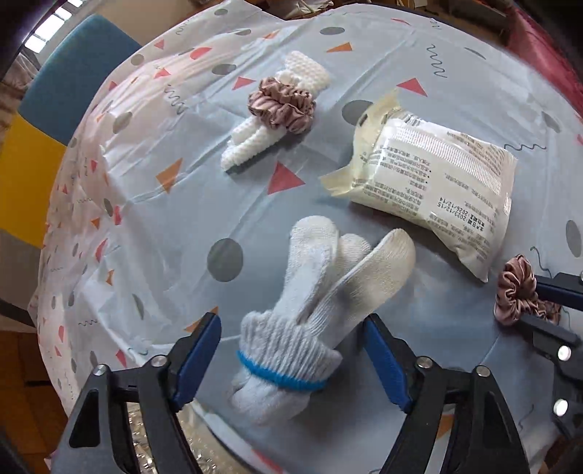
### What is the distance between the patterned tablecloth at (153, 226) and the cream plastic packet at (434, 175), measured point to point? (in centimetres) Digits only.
20.5

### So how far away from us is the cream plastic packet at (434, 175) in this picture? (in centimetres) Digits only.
8.8

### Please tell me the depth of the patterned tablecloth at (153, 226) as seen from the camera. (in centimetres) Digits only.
16.7

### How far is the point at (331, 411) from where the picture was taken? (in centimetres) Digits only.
11.4

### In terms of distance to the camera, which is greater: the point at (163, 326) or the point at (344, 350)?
point at (163, 326)

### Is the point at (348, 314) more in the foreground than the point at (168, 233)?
yes

